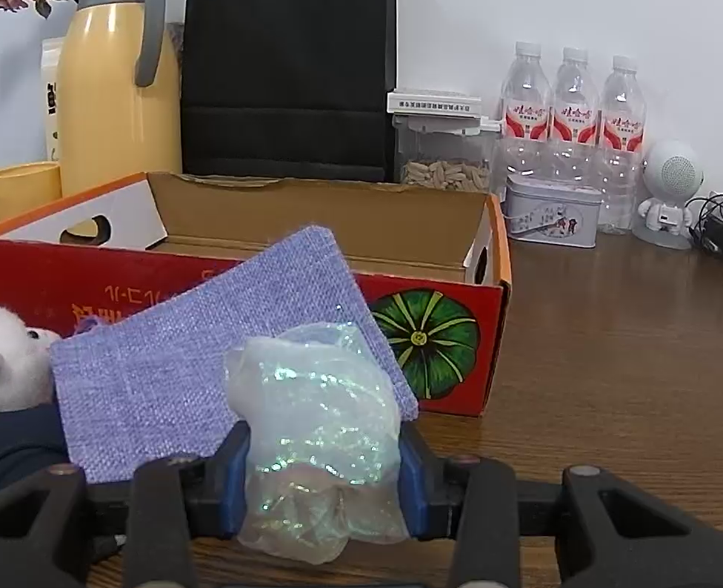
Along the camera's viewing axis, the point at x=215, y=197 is 49.5cm out.
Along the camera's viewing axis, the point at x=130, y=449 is 18.2cm out.
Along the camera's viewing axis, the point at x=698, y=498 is 20.7cm out.
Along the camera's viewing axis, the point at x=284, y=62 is 59.3cm out.
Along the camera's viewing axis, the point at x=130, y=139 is 50.7cm out.
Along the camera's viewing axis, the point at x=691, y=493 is 21.1cm out.
